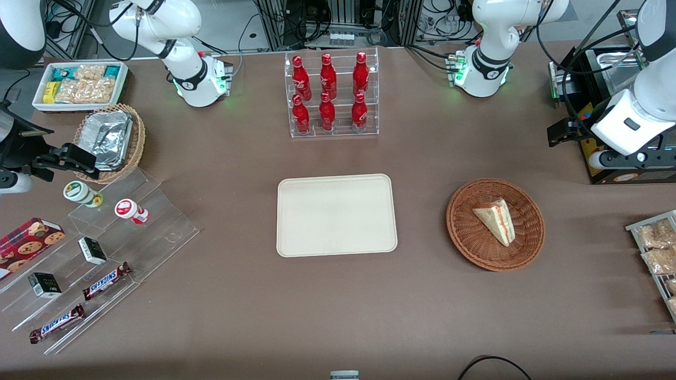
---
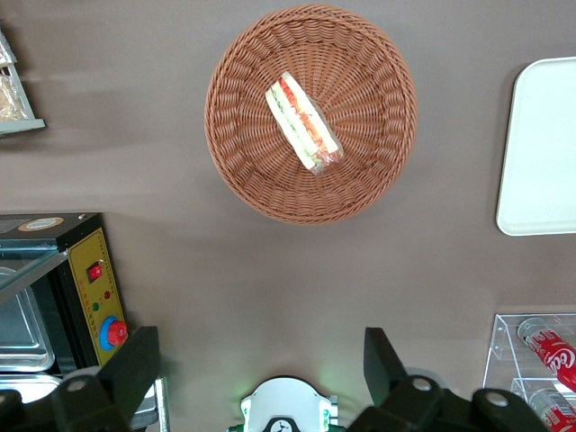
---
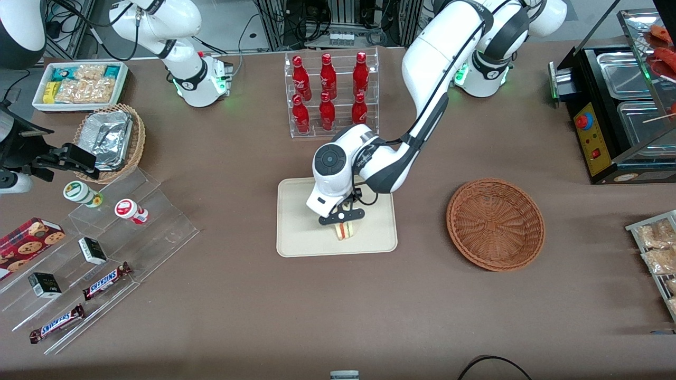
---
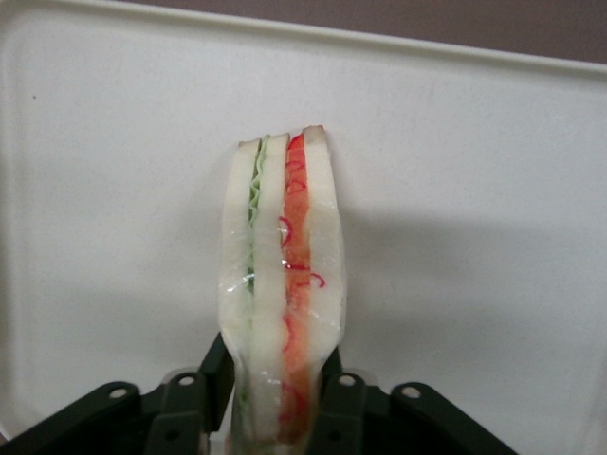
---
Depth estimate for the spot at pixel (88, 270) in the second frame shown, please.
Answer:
It's about 0.567 meters away.
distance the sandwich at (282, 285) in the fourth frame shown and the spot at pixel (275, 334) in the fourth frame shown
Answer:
It's about 0.017 meters.
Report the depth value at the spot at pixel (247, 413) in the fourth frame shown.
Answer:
0.126 meters from the camera.
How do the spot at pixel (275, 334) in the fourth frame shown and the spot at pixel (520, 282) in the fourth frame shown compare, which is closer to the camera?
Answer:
the spot at pixel (275, 334) in the fourth frame shown
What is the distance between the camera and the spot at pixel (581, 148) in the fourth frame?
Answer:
Around 0.191 meters.
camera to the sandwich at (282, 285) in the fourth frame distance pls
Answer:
About 0.133 meters from the camera.
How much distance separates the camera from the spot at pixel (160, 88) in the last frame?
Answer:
0.193 meters.
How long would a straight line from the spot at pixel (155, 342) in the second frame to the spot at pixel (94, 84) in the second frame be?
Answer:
Just about 0.526 meters.
